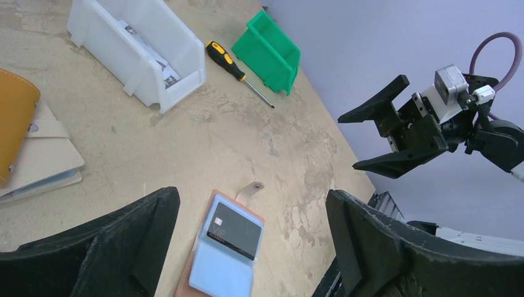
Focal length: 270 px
When a scanner sweeps this picture from top to bottom, does it reach the dark grey card near (233,230) earlier than the brown wallet near (18,91)?

no

If the white bin near (97,32) slid sideways at a constant speed, which way, right or left, would get it out of the photo sooner?

left

Would cropping away the left half of this picture keep the white bin near (97,32) in view?

no

Would a camera move just long enough to touch the brown wallet near (18,91) be too short to touch the dark grey card near (233,230)?

yes

With y pointing up, when moving the mouse from the dark grey card near (233,230) to the brown wallet near (18,91), is the vertical offset negative or positive?

positive

From the viewpoint of someone looking back toward the camera, is the dark grey card near (233,230) right of the brown wallet near (18,91)?

no

